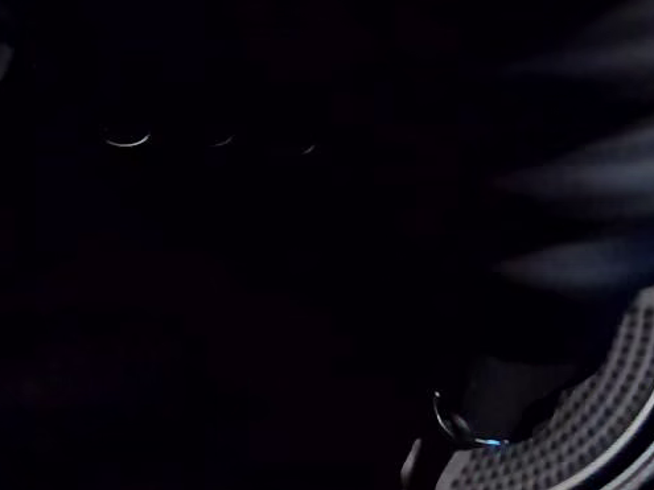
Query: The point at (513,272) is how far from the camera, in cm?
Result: 7.3cm.
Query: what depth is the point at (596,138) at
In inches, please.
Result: 2.9in.
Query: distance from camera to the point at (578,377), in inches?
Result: 3.6in.
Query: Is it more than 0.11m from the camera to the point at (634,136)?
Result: No.
